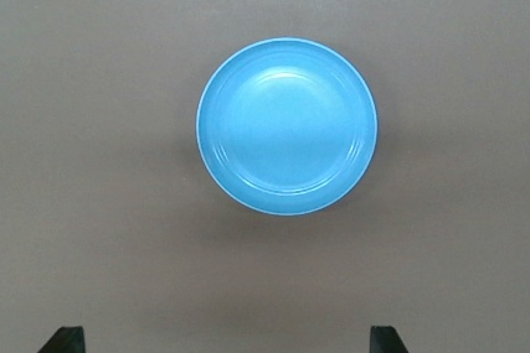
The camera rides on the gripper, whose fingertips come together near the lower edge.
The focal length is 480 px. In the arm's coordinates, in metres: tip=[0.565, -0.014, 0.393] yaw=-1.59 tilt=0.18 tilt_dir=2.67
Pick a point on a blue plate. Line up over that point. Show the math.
Blue plate: at (287, 115)
Where the gripper would land: (277, 123)
Offset right in the picture ≈ 0.011 m
Offset up in the picture ≈ 0.009 m
Picture right, in the arm's axes = (cos(yaw), sin(yaw)) = (cos(-1.59), sin(-1.59)) = (-0.019, -1.000)
Picture up, in the arm's axes = (-sin(yaw), cos(yaw)) = (1.000, -0.019)
Move = offset right · picture right + offset up · picture up = 0.011 · (-0.019, -1.000) + 0.009 · (1.000, -0.019) = (0.009, -0.011) m
Goal = tip + move = (0.565, -0.014) + (0.009, -0.011) = (0.574, -0.025) m
Distance to move = √(0.009² + (-0.011)²) = 0.014 m
Lined up before the move (within 0.02 m)? 0.014 < 0.02, so yes
